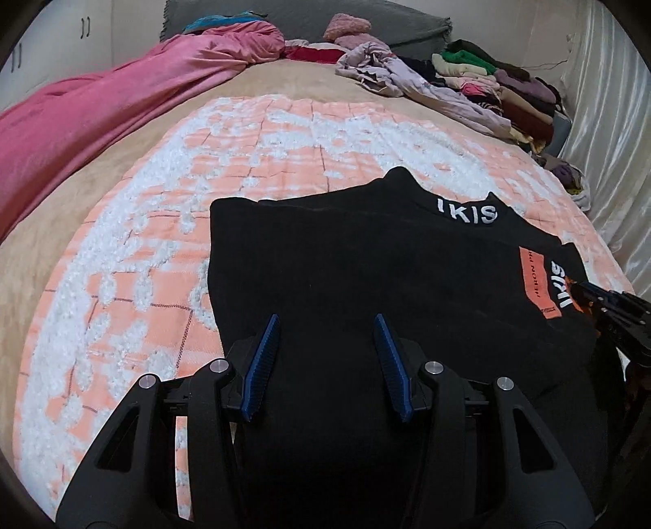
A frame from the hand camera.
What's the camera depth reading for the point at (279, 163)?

approx. 244 millimeters

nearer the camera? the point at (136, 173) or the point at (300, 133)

the point at (136, 173)

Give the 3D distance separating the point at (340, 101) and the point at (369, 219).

approx. 446 millimeters

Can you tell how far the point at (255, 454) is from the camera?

approx. 79 millimeters

